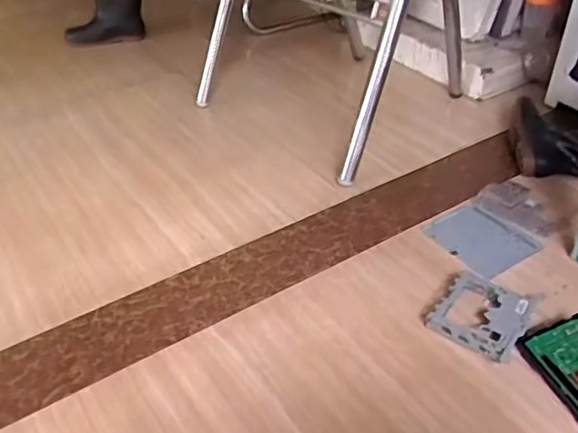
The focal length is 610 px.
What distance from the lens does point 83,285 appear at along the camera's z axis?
1102 millimetres

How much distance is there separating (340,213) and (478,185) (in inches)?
11.79

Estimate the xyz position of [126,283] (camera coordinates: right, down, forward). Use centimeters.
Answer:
(-29.6, 12.2, 110.5)

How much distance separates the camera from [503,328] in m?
0.975

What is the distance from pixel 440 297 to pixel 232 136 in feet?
2.360

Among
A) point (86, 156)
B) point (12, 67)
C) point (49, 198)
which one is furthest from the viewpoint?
point (12, 67)

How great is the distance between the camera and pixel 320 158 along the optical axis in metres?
1.425

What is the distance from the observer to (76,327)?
1.026 m

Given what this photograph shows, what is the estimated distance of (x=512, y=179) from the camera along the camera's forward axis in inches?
50.57

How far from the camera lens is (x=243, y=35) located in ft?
6.242

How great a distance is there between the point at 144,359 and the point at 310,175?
1.933 feet

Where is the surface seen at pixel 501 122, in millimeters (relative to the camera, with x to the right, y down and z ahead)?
(538, -238, 1540)

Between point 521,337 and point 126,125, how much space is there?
3.519 ft

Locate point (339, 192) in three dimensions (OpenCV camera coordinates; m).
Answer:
(0.107, -0.052, 1.304)

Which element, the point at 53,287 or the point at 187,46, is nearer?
the point at 53,287

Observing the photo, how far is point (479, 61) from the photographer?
1.554 m

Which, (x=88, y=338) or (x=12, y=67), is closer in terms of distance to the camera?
(x=88, y=338)

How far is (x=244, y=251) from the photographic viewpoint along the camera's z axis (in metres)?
1.166

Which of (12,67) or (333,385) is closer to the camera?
(333,385)

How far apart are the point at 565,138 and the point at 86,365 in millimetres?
1041

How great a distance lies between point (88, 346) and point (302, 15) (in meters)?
1.285

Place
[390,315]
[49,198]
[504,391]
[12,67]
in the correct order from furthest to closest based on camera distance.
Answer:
[12,67] > [49,198] > [390,315] > [504,391]

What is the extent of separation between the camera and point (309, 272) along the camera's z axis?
113.3 cm
